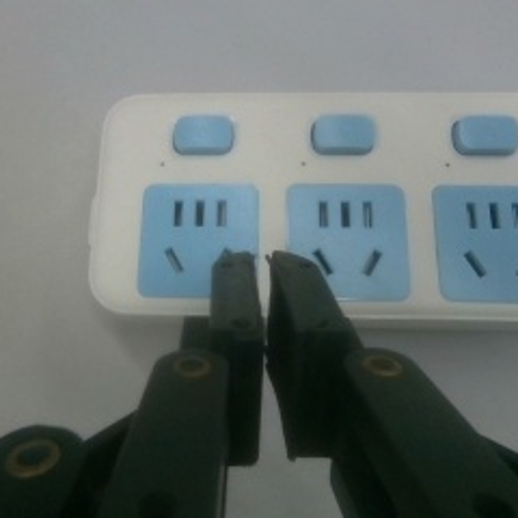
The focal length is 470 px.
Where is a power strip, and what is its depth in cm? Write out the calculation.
Location: (473, 206)
Edge pixels: (383, 93), (383, 324)
Size in the image = 324 - 93 = 231 px
Physical size ≈ 7.1 cm
Depth = focal length * physical size / size in the image = 470 * 7.1 / 231 = 14.4 cm
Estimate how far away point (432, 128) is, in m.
0.140
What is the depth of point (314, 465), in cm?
14.8
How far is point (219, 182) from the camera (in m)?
0.141
